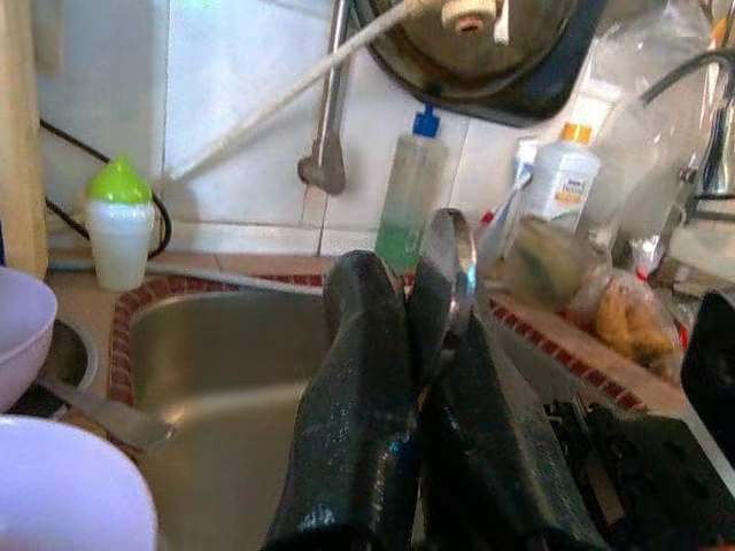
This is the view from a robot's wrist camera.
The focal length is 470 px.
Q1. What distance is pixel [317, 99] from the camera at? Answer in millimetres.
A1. 518

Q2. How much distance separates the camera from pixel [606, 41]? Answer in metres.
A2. 0.644

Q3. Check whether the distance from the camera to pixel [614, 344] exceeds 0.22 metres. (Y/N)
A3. Y

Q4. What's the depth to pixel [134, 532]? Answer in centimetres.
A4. 15.7

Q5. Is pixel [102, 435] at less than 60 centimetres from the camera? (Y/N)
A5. Y

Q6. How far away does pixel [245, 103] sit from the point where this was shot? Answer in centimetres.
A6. 49.1

